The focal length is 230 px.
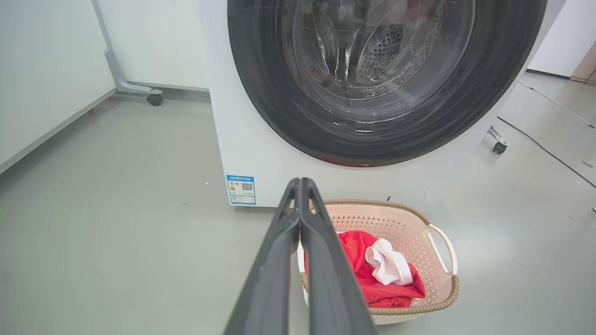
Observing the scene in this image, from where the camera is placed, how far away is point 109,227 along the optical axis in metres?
0.58

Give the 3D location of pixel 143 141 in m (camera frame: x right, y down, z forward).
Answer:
(-0.614, -0.144, 0.875)

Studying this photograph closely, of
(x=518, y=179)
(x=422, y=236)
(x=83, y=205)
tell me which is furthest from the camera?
(x=518, y=179)

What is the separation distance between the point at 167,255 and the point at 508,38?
80.4 cm

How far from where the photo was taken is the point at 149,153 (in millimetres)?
823

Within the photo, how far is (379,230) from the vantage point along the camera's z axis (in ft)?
1.85

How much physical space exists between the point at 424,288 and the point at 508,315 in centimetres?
29.3

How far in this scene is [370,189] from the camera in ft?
1.93

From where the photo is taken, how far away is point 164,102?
1.15m

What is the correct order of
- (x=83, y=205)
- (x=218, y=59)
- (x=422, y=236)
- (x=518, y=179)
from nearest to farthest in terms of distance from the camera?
(x=218, y=59) → (x=422, y=236) → (x=83, y=205) → (x=518, y=179)

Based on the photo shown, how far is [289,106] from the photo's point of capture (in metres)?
0.43

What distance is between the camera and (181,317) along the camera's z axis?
445mm

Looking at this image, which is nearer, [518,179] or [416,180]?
[416,180]

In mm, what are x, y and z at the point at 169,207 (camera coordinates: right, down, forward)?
(-376, 86, 650)

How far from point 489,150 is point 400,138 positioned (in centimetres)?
101.5

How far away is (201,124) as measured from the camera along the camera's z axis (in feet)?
3.33

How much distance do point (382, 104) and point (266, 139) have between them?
25.2 cm

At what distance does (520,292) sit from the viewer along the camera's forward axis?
559 mm

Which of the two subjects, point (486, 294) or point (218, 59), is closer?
point (218, 59)

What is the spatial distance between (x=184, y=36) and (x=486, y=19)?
42.77 inches

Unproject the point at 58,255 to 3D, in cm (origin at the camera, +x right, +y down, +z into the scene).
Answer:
(-57.9, 18.7, 51.0)

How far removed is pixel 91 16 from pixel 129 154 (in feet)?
2.08

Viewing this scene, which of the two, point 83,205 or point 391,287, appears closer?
point 391,287
